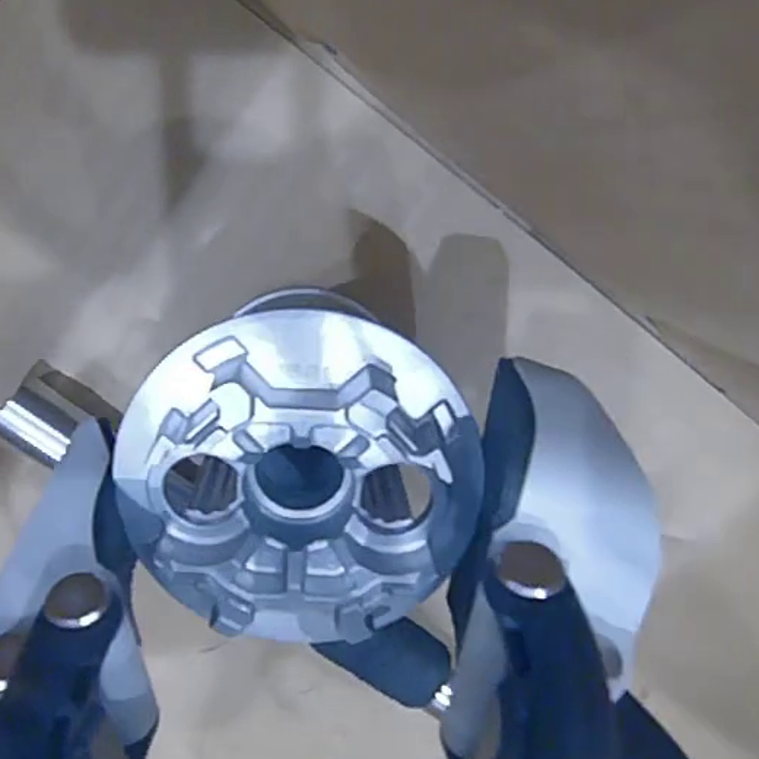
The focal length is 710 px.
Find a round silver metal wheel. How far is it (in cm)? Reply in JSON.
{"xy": [286, 426], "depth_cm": 10.3}
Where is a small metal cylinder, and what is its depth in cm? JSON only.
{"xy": [37, 415], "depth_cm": 15.3}
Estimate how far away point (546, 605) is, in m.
0.083
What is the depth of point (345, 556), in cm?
11.1
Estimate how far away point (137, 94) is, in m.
0.143
